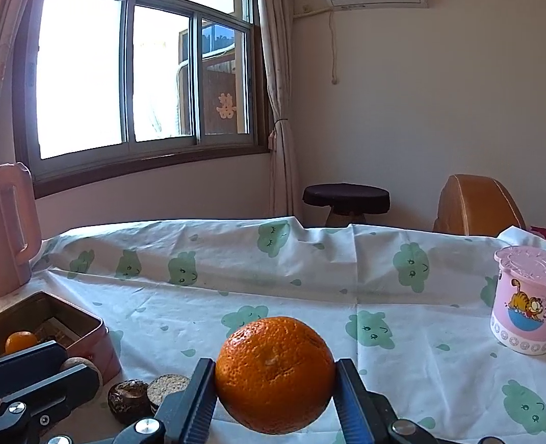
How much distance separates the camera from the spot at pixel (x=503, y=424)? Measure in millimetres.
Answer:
I'd say 144 millimetres.
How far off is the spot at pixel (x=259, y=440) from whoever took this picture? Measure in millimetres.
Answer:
The spot at pixel (x=259, y=440) sits about 160 millimetres away.
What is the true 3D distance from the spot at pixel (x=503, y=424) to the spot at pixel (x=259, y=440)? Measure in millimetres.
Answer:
Looks like 179 millimetres.
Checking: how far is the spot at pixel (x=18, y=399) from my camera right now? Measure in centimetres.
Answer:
7.6 centimetres.
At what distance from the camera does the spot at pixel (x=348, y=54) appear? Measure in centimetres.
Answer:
It's roughly 222.8 centimetres from the lens.
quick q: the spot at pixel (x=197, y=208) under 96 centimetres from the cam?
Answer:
no
